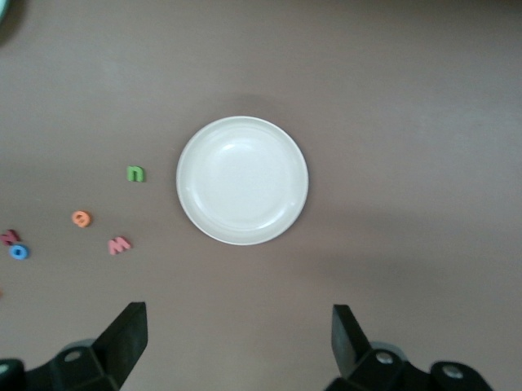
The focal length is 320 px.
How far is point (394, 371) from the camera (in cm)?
9.8
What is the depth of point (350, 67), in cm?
47.4
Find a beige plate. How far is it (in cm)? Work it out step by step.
Position in the image: (241, 180)
Edge pixels: (176, 181), (308, 181)
Apparent span = 308 − 176 = 132 px
True span ≈ 20.1 cm
Depth = focal length × true span / apparent span = 320 × 20.1 / 132 = 48.7 cm
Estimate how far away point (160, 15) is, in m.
0.46
